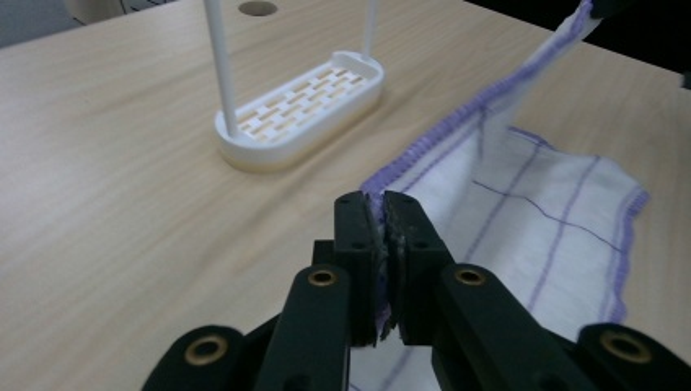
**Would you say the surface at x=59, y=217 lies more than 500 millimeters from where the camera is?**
Nope

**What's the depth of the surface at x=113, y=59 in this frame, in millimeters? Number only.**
340

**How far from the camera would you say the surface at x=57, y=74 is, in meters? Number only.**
0.318

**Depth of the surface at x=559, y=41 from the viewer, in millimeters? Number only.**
211

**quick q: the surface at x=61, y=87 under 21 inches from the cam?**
Yep

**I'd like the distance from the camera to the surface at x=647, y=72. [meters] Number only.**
0.416

